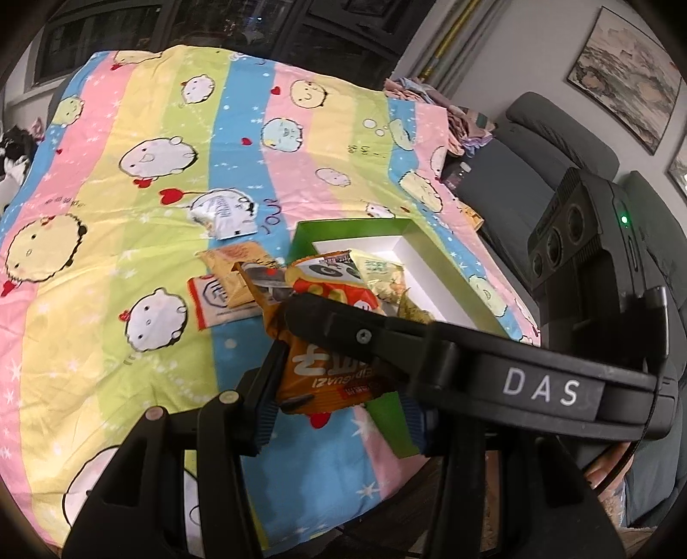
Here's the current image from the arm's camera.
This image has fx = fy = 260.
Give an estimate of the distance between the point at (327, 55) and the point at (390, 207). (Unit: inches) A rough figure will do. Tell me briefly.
The Euclidean distance from the point at (327, 55) to the point at (390, 207) measures 45 in.
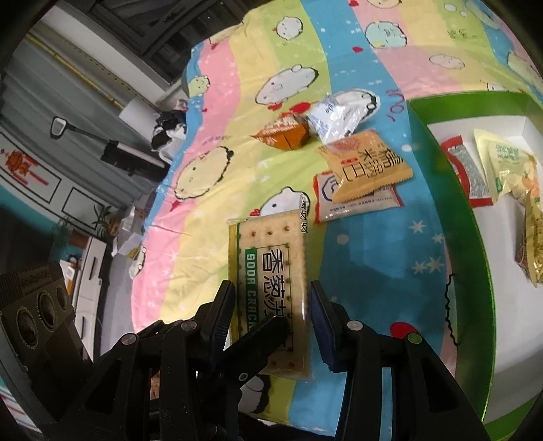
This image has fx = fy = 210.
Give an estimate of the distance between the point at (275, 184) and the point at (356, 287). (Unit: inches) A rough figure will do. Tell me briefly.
The Euclidean distance from the point at (275, 184) to the point at (356, 287) measures 7 in.
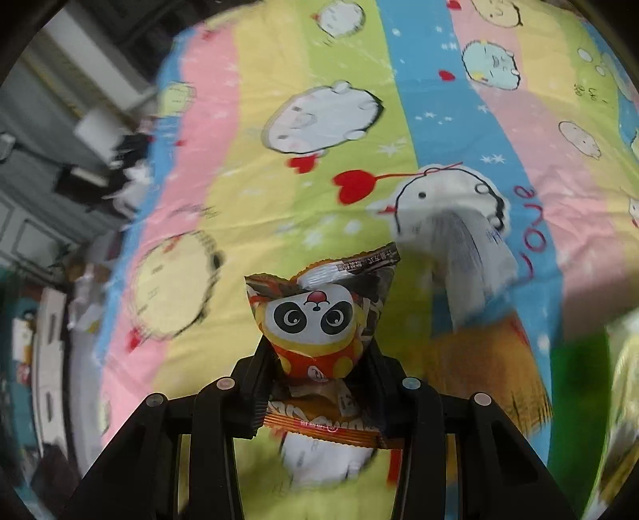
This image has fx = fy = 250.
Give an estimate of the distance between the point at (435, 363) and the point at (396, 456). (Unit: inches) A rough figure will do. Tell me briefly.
The Euclidean distance from the point at (435, 363) to the point at (396, 456) measures 3 in.
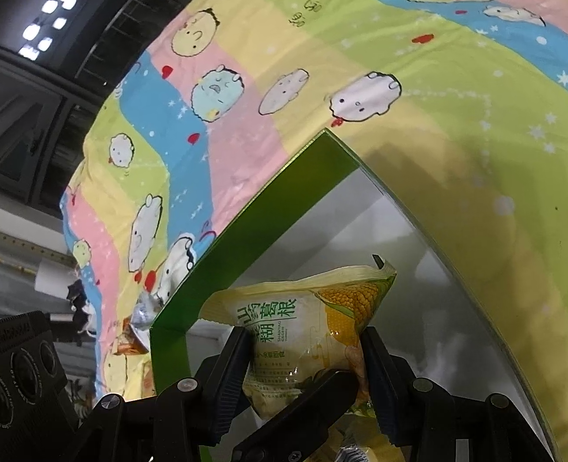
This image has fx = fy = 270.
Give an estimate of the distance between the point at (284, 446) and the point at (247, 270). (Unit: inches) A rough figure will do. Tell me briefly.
The Euclidean distance from the point at (284, 446) to the point at (247, 270) measures 5 in.
